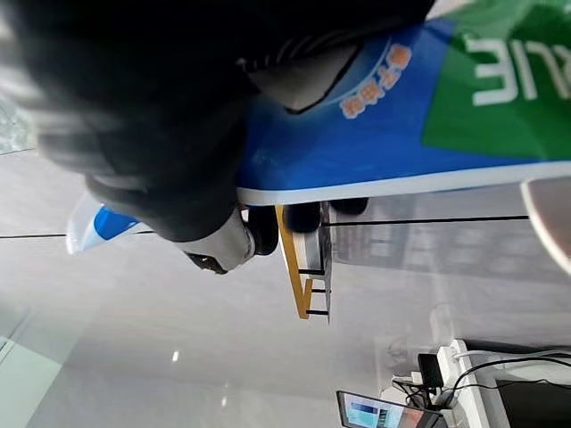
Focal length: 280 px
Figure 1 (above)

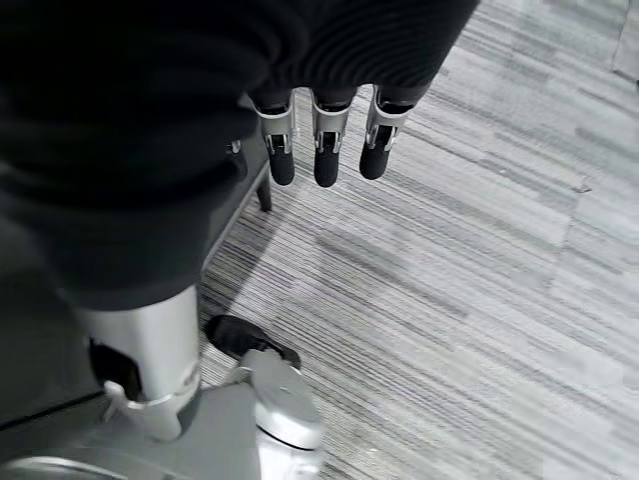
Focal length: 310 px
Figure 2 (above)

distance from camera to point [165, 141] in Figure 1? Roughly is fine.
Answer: 65 mm
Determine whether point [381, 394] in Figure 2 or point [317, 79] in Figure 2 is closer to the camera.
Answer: point [317, 79] in Figure 2
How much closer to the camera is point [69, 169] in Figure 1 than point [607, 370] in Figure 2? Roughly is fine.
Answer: 508 mm
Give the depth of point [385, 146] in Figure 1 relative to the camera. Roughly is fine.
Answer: 80 mm
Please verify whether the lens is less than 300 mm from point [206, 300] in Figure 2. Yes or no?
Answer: no
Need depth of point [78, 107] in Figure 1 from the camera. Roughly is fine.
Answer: 56 mm
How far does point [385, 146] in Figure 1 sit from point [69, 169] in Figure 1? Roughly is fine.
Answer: 84 mm
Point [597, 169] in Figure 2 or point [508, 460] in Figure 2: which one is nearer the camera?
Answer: point [508, 460] in Figure 2
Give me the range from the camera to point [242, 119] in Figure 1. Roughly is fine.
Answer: 86 mm
